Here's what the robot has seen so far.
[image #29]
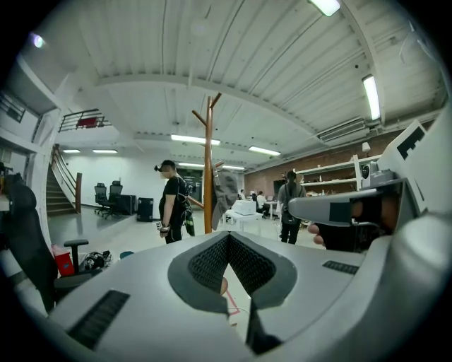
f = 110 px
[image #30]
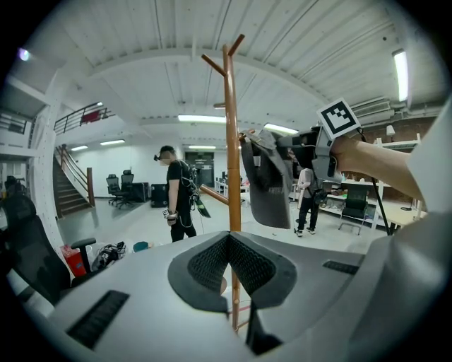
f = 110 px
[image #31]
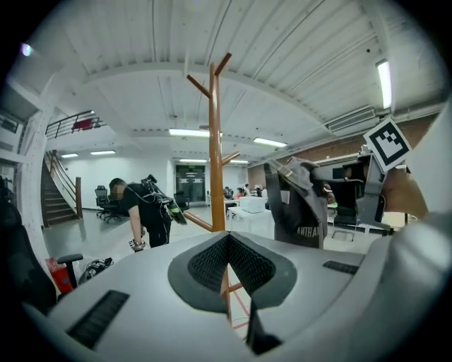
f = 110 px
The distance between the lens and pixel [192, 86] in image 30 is 1.48 m.
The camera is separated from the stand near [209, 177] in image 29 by 0.43 m.
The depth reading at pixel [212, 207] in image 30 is 3.54 m.
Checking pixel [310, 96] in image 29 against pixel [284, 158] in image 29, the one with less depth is pixel [310, 96] in image 29.
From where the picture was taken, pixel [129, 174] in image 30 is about 2.77 m away.
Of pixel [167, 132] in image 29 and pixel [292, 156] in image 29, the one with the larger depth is pixel [292, 156] in image 29.
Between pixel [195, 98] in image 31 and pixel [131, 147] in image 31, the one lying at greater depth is pixel [131, 147] in image 31.
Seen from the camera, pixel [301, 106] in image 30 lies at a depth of 1.94 m.
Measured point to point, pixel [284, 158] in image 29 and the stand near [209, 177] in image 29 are 4.50 m apart.
